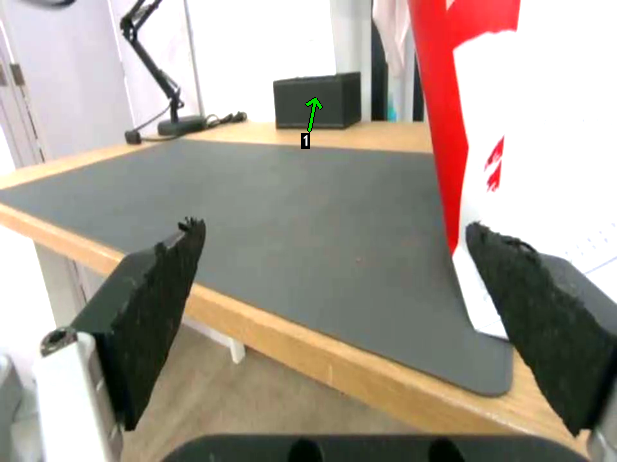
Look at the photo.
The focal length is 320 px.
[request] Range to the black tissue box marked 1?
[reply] 30.9 inches
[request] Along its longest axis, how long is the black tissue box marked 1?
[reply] 9.0 inches
